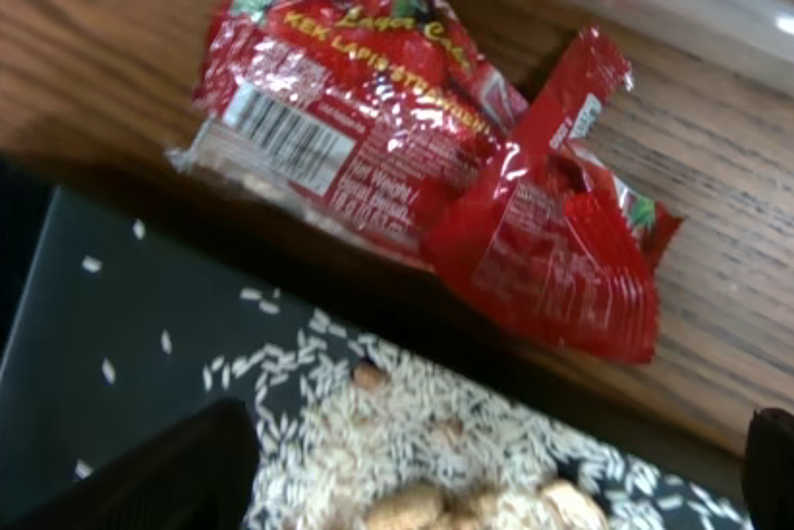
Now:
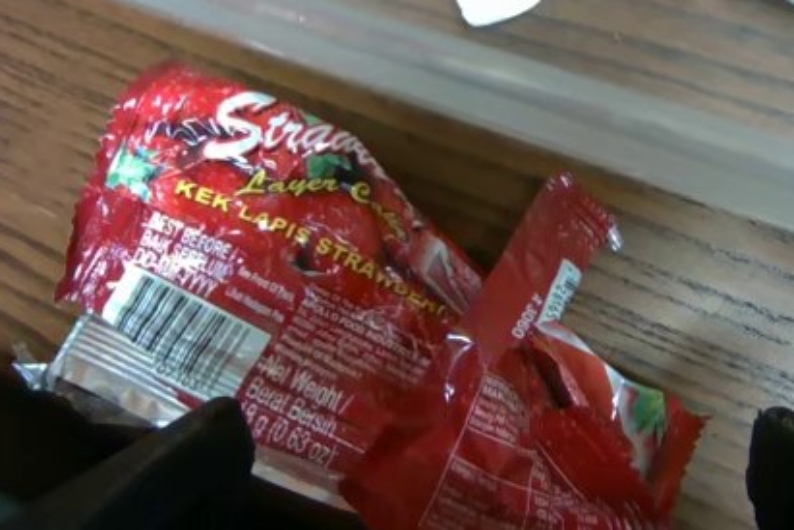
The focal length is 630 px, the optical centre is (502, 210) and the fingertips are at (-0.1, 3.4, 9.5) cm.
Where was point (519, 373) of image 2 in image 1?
[550, 177]
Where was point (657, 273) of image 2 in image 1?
[658, 112]
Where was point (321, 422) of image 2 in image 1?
[395, 209]
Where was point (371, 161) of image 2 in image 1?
[445, 5]
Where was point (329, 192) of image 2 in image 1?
[406, 29]
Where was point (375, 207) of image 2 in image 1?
[445, 43]
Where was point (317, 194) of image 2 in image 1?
[396, 30]
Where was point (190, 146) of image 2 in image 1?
out of view
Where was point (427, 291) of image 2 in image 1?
[481, 112]
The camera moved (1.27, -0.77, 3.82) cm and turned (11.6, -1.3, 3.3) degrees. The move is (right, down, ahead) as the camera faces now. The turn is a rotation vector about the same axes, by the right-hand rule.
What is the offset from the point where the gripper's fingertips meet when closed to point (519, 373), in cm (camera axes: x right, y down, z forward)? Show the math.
Match in image 1: (550, 177)
Lens distortion: small
Corrected for the turn = (550, 177) rotated by (-11.6, 1.3, -3.3) degrees = (567, 302)
Disparity in y = 302 - 373 = -71 px
Pixels from centre = 302 - 210 = 92 px
Depth = (focal length * move down - pixels from centre * move ahead) / disparity = (630 * (-0.77) - 92 * 3.82) / (-71) = (-485.1 - 351.44) / (-71) = -836.54 / (-71) = 11.8 cm
Right of the camera = (x - centre x) * depth / focal length = (519 - 502) * 11.8 / 630 = 0.3 cm
Down from the camera = (y - centre y) * depth / focal length = (373 - 210) * 11.8 / 630 = 3.1 cm
From the fingertips = (right, down, depth) - fingertips = (0.3, 3.1, 11.8) - (-0.1, 3.4, 9.5) = (0.4, -0.3, 2.3) cm
Between the fingers? no
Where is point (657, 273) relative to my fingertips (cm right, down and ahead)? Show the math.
Match in image 1: (658, 112)
Lens distortion: small
Corrected for the turn = (658, 112) rotated by (-11.6, 1.3, -3.3) degrees = (669, 231)
Disparity in y = 231 - 273 = -42 px
Pixels from centre = 231 - 210 = 21 px
Depth = (focal length * move down - pixels from centre * move ahead) / disparity = (630 * (-0.77) - 21 * 3.82) / (-42) = (-485.1 - 80.22) / (-42) = -565.32 / (-42) = 13.5 cm
Right of the camera = (x - centre x) * depth / focal length = (657 - 502) * 13.5 / 630 = 3.3 cm
Down from the camera = (y - centre y) * depth / focal length = (273 - 210) * 13.5 / 630 = 1.4 cm
From the fingertips = (right, down, depth) - fingertips = (3.3, 1.4, 13.5) - (-0.1, 3.4, 9.5) = (3.4, -2.0, 4.0) cm
Between the fingers? no
